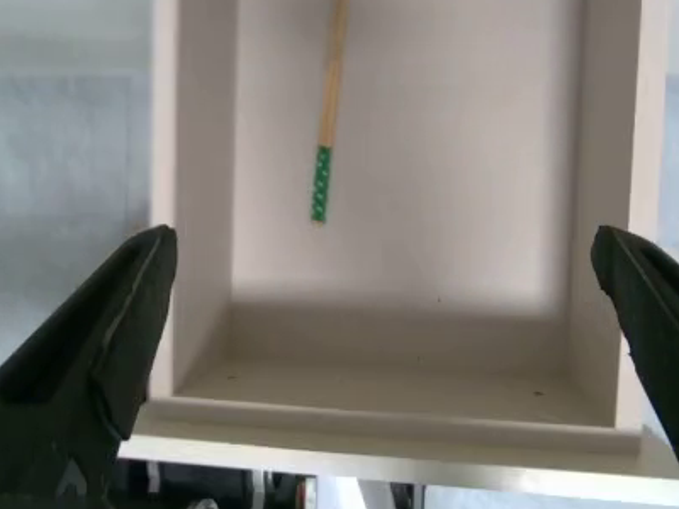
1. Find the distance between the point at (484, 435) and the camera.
About 38.9 centimetres
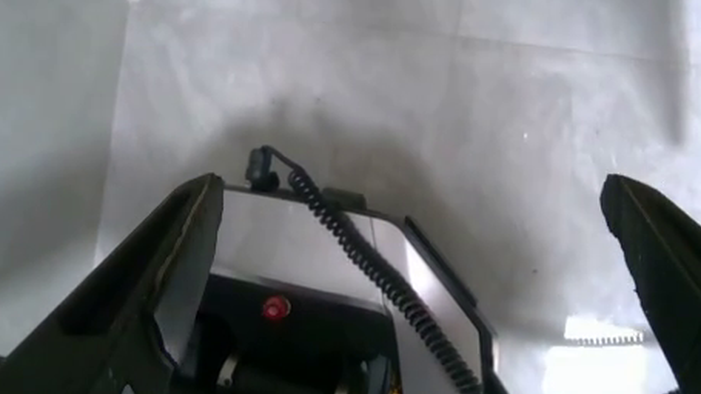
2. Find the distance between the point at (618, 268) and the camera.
About 67.9 centimetres
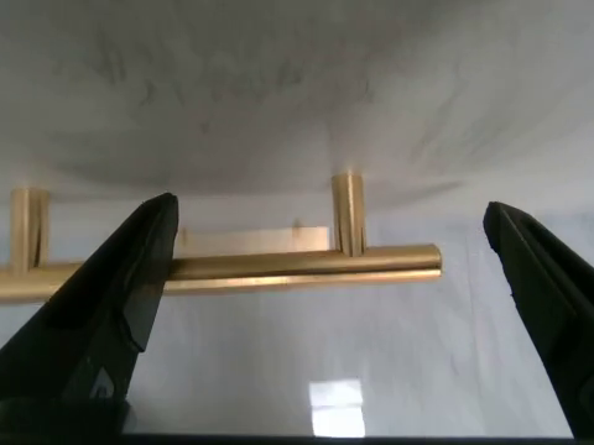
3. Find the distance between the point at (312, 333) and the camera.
About 54.7 centimetres
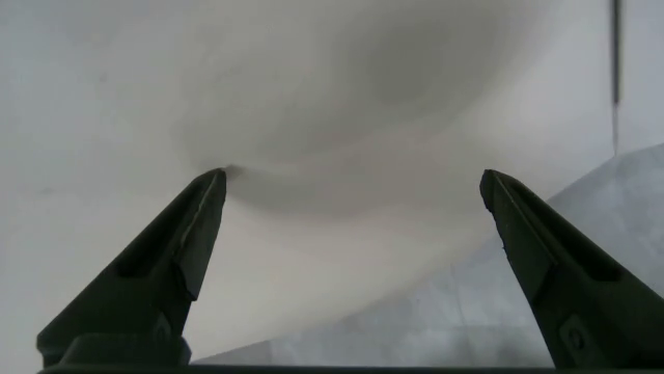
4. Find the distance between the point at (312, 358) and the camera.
About 86.8 centimetres
